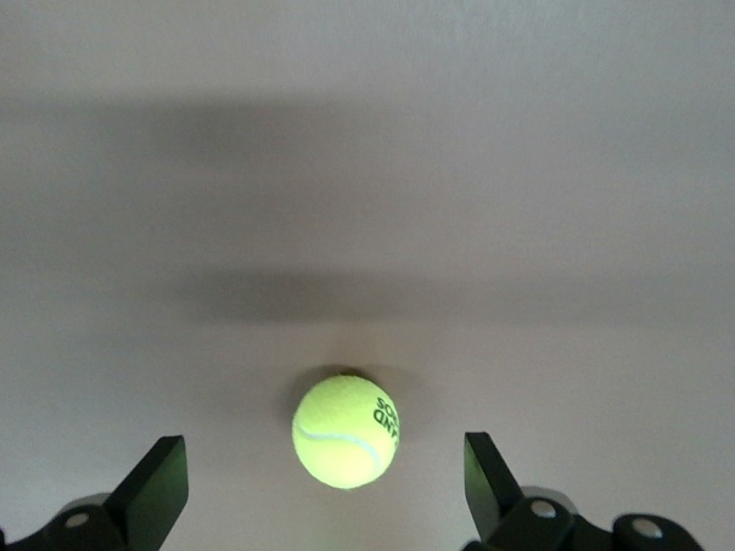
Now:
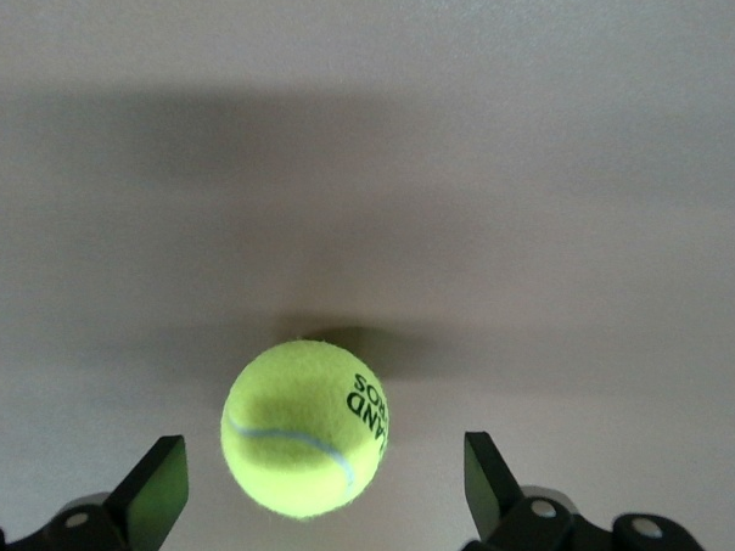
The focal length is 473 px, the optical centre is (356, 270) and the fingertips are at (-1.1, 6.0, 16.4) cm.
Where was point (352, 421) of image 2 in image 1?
[377, 427]
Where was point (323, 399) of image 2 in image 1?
[358, 415]
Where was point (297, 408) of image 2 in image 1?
[343, 421]
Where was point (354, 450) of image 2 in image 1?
[379, 445]
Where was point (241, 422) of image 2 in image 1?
[309, 430]
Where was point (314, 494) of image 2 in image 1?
[354, 473]
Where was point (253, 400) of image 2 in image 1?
[316, 416]
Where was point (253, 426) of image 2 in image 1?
[317, 432]
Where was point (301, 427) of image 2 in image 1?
[346, 432]
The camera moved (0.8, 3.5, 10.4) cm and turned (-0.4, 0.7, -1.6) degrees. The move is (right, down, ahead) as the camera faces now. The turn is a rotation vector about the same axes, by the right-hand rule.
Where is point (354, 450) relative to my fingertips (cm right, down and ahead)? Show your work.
Match in image 1: (379, 445)
Lens distortion: small, but the point shifts too little to triangulate reliably
Depth by eye ≈ 16.4 cm
Right of the camera = (x − centre x) × depth / focal length = (354 − 356) × 16.4 / 473 = -0.1 cm
Down from the camera = (y − centre y) × depth / focal length = (450 − 270) × 16.4 / 473 = 6.2 cm
From the fingertips = (right, down, depth) − fingertips = (-0.1, 6.2, 16.4) − (-1.1, 6.0, 16.4) = (1.0, 0.2, 0.0) cm
Would closing now pinch that exact spot? yes
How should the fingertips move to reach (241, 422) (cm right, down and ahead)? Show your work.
Match in image 1: (309, 430)
Lens distortion: small
With the camera's turn undone = (309, 430) rotated by (0.4, -0.7, 1.6) degrees = (299, 425)
Shift in x = 299 − 241 = 58 px
Pixels from centre = 299 − 356 = -57 px
Depth = (focal length × move right − pixels from centre × move ahead) / shift = (473 × 0.8 − (-57) × 10.4) / 58 = (378.4 − (-592.8)) / 58 = 971.2 / 58 = 16.7 cm
Right of the camera = (x − centre x) × depth / focal length = (241 − 356) × 16.7 / 473 = -4.1 cm
Down from the camera = (y − centre y) × depth / focal length = (422 − 270) × 16.7 / 473 = 5.4 cm
From the fingertips = (right, down, depth) − fingertips = (-4.1, 5.4, 16.7) − (-1.1, 6.0, 16.4) = (-3.0, -0.6, 0.3) cm
Would closing now pinch that exact spot? maybe
